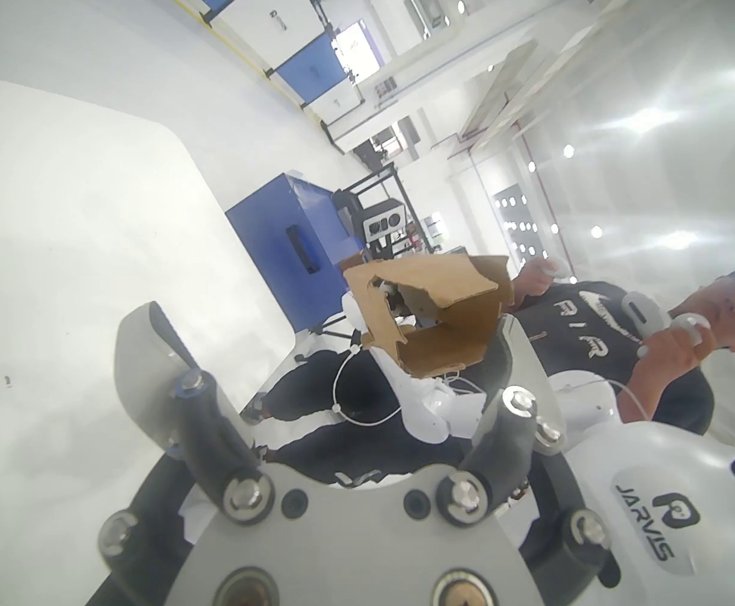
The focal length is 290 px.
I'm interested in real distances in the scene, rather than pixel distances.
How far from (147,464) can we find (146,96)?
2265 mm

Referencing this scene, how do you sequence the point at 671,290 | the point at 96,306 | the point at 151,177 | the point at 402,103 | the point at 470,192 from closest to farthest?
the point at 96,306 < the point at 151,177 < the point at 671,290 < the point at 402,103 < the point at 470,192

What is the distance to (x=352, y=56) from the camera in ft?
17.017

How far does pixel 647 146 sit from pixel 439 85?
3.468 meters

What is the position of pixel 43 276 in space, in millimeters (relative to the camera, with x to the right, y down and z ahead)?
(-380, -31, 303)

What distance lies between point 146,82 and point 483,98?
22.764 feet

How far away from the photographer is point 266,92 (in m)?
3.813

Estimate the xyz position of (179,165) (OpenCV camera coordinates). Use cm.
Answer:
(-41.9, -30.6, 61.4)

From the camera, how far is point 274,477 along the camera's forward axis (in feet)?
0.200

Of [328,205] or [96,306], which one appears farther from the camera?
[328,205]

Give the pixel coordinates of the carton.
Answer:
(442, 312)

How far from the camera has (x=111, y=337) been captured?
35.0cm

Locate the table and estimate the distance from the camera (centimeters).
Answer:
[75,227], 35.9 centimeters

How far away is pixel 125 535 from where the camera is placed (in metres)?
0.059

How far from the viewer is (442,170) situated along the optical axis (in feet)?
23.643

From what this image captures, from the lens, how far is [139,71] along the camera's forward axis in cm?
166.0

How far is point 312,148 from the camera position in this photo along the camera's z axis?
182.27 inches

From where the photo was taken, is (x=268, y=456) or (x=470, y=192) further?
(x=470, y=192)

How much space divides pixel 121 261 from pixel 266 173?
2734 mm
